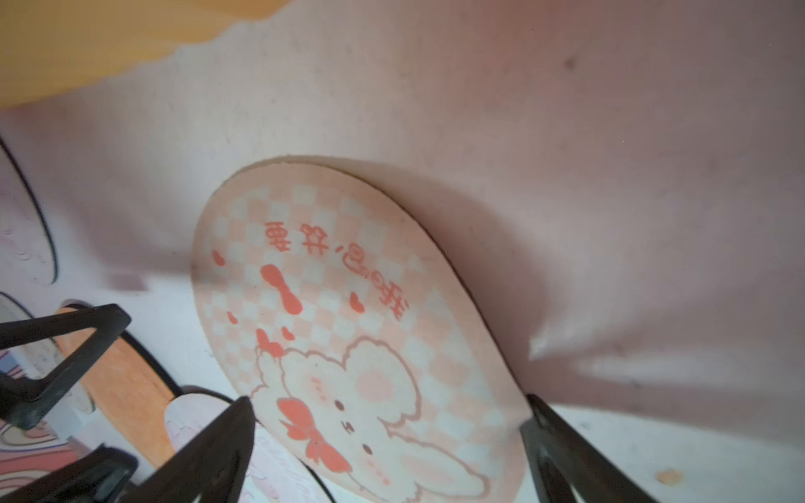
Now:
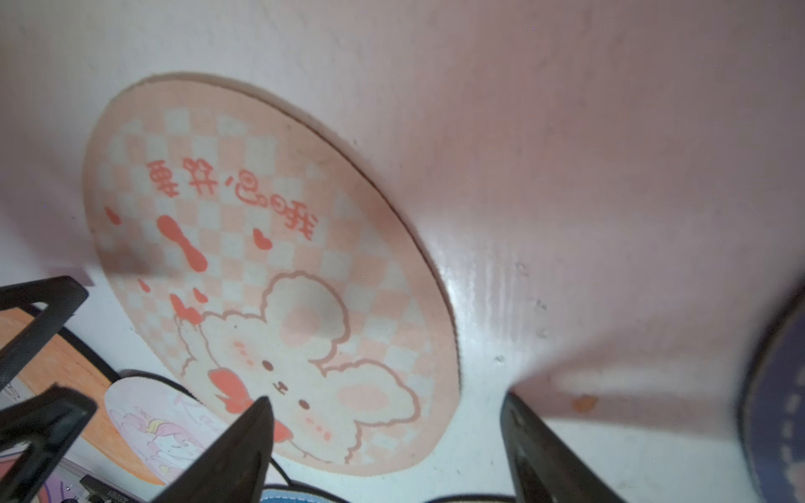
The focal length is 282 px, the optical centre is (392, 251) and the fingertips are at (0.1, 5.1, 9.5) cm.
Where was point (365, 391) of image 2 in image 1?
[429, 467]
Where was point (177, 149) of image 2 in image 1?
[298, 215]
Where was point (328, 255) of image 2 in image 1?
[412, 340]
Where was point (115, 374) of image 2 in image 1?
[179, 389]
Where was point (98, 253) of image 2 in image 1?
[193, 286]
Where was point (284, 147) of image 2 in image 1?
[394, 235]
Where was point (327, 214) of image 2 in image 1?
[418, 304]
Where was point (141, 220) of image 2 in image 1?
[246, 265]
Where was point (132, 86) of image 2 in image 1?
[267, 162]
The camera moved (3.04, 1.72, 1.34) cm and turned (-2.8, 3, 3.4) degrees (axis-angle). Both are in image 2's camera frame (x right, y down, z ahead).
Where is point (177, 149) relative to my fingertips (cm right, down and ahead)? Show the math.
Same point in image 1: (298, 215)
Lens distortion: small
Without the rotation = (298, 215) rotated by (2.8, -3, -3.4) degrees = (278, 206)
Shift in x = 278 - 177 = 101 px
Pixels from centre = 278 - 392 = -114 px
Depth = (focal length * move right - pixels from centre * move ahead) / shift = (282 * 3.04 - (-114) * 1.34) / 101 = (857.28 - (-152.76)) / 101 = 1010.04 / 101 = 10.0 cm
Right of the camera: about -7.6 cm
Down from the camera: about -3.4 cm
From the fingertips = (right, down, depth) - fingertips = (-7.6, -3.4, 10.0) - (0.1, 5.1, 9.5) = (-7.7, -8.5, 0.5) cm
Between the fingers? no
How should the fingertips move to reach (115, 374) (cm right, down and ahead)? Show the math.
Same point in image 1: (179, 389)
Lens distortion: small
Without the rotation = (179, 389) rotated by (2.8, -3, -3.4) degrees = (169, 390)
Shift in x = 169 - 115 = 54 px
Pixels from centre = 169 - 392 = -223 px
Depth = (focal length * move right - pixels from centre * move ahead) / shift = (282 * 3.04 - (-223) * 1.34) / 54 = (857.28 - (-298.82)) / 54 = 1156.1 / 54 = 21.4 cm
Right of the camera: about -21.1 cm
Down from the camera: about 8.8 cm
From the fingertips = (right, down, depth) - fingertips = (-21.1, 8.8, 21.4) - (0.1, 5.1, 9.5) = (-21.2, 3.7, 11.9) cm
Between the fingers? no
